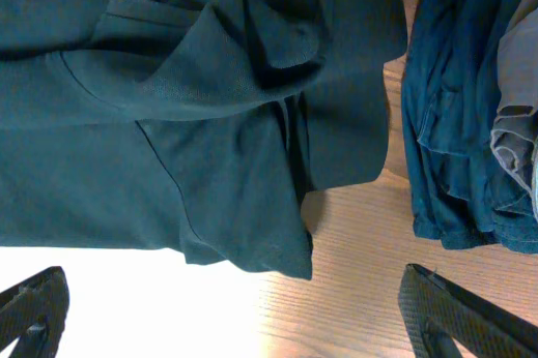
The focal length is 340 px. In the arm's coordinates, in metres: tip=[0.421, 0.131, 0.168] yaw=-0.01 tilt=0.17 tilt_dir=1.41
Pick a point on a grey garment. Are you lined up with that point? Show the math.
Grey garment: at (532, 43)
Where the gripper would land: (226, 173)
Gap right in the picture ≈ 0.150 m
Gap up in the picture ≈ 0.077 m
Picture right, in the arm's axes = (cos(yaw), sin(yaw)) = (cos(-0.01), sin(-0.01)) = (1.000, -0.010)
Picture up, in the arm's axes = (-sin(yaw), cos(yaw)) = (0.010, 1.000)
Move = gap right × picture right + gap up × picture up = 0.150 × (1.000, -0.010) + 0.077 × (0.010, 1.000) = (0.151, 0.075) m
Target = tip + move = (0.421, 0.131) + (0.151, 0.075) = (0.572, 0.206) m
Distance to move = √(0.151² + 0.075²) = 0.169 m
Lined up (within 0.02 m)? 0.169 ≥ 0.02, so no
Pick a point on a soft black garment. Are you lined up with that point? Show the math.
Soft black garment: at (129, 121)
Where the gripper would land: (226, 173)
Gap right in the picture ≈ -0.066 m
Gap up in the picture ≈ 0.031 m
Picture right, in the arm's axes = (cos(yaw), sin(yaw)) = (cos(-0.01), sin(-0.01)) = (1.000, -0.010)
Picture up, in the arm's axes = (-sin(yaw), cos(yaw)) = (0.010, 1.000)
Move = gap right × picture right + gap up × picture up = -0.066 × (1.000, -0.010) + 0.031 × (0.010, 1.000) = (-0.066, 0.032) m
Target = tip + move = (0.421, 0.131) + (-0.066, 0.032) = (0.355, 0.163) m
Distance to move = √((-0.066)² + 0.032²) = 0.073 m
Lined up (within 0.02 m)? 0.073 ≥ 0.02, so no
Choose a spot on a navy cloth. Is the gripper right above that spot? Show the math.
Navy cloth: at (470, 202)
Where the gripper would land: (226, 173)
Gap right in the picture ≈ 0.178 m
Gap up in the picture ≈ -0.026 m
Picture right, in the arm's axes = (cos(yaw), sin(yaw)) = (cos(-0.01), sin(-0.01)) = (1.000, -0.010)
Picture up, in the arm's axes = (-sin(yaw), cos(yaw)) = (0.010, 1.000)
Move = gap right × picture right + gap up × picture up = 0.178 × (1.000, -0.010) + (-0.026) × (0.010, 1.000) = (0.178, -0.028) m
Target = tip + move = (0.421, 0.131) + (0.178, -0.028) = (0.599, 0.103) m
Distance to move = √(0.178² + (-0.028)²) = 0.180 m
Lined up (within 0.02 m)? 0.180 ≥ 0.02, so no
